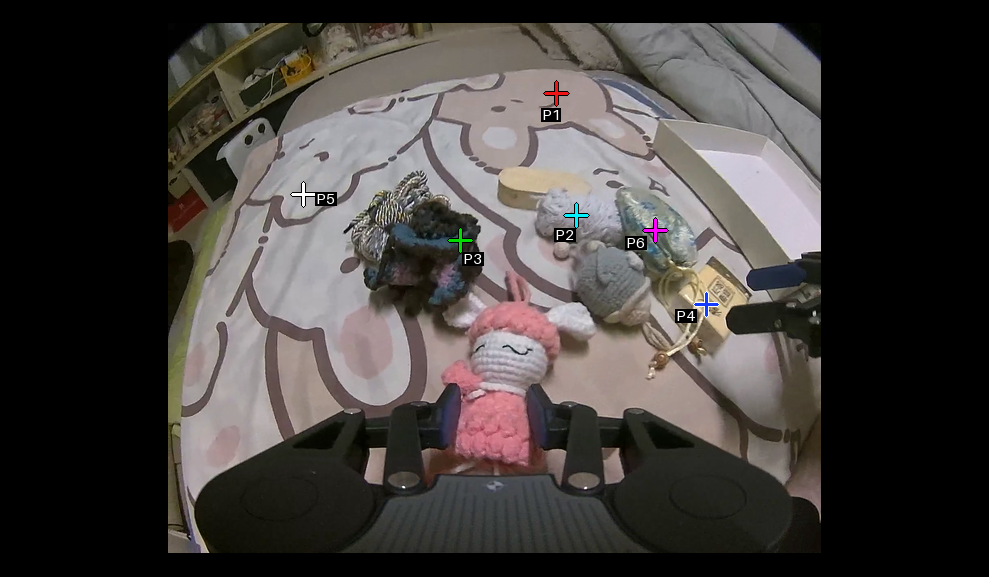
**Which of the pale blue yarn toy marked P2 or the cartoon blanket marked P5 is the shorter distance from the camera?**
Weighing the pale blue yarn toy marked P2 against the cartoon blanket marked P5 for camera distance, the nearer is the pale blue yarn toy.

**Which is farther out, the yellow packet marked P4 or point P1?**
Of the yellow packet marked P4 and point P1, the one with the larger depth is point P1.

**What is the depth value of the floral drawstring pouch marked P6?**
Along the camera's viewing axis, the floral drawstring pouch marked P6 is 20.3 centimeters out.

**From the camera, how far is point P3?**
The estimated depth of point P3 from the camera is 19.8 centimeters.

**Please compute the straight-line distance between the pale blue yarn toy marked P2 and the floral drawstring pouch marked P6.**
The distance separating the pale blue yarn toy marked P2 and the floral drawstring pouch marked P6 is roughly 6.5 centimeters.

